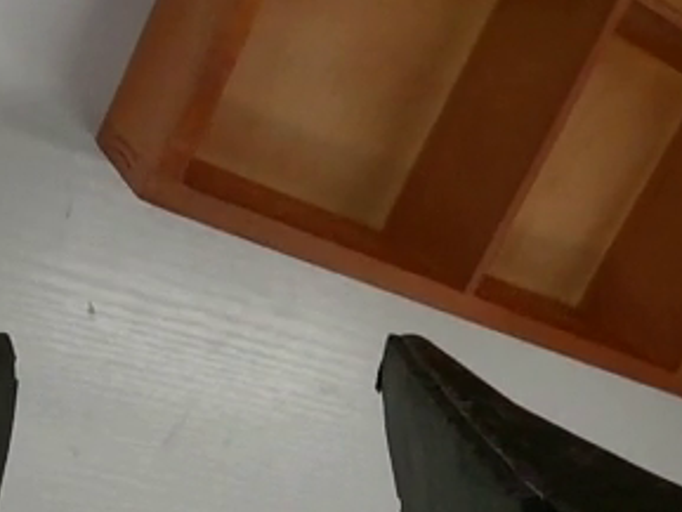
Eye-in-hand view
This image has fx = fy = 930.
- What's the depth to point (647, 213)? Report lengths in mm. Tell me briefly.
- Maybe 300 mm.
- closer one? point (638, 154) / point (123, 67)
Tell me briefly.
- Point (123, 67), it seems.
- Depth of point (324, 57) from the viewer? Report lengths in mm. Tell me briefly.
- Roughly 243 mm from the viewpoint.
